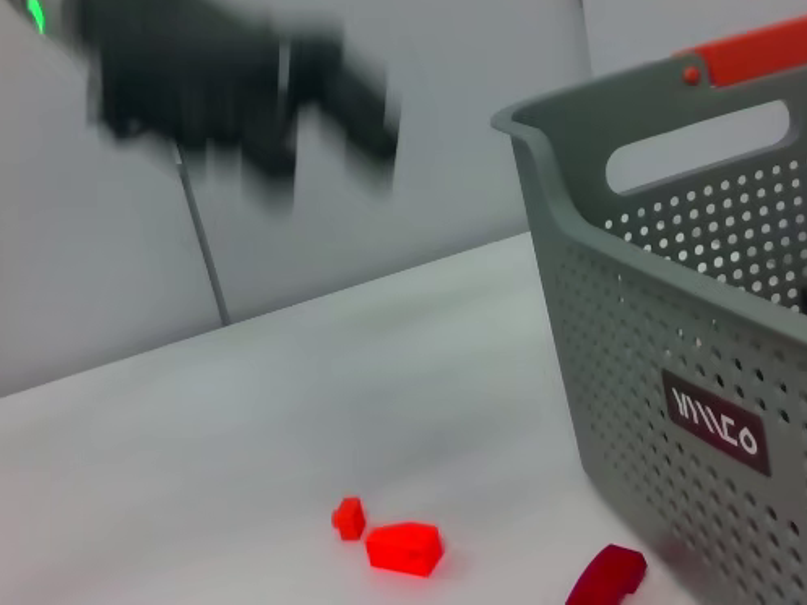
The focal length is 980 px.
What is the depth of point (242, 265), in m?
0.888
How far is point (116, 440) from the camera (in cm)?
69.9
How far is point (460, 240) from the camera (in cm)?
92.1
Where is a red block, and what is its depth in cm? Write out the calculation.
Pixel: (408, 547)
Edges: (368, 539), (442, 554)
Span in the image = √((442 − 368)² + (554 − 539)²) = 76 px
Actual span ≈ 3.7 cm
Distance = focal length × actual span / span in the image = 980 × 3.7 / 76 = 47.7 cm
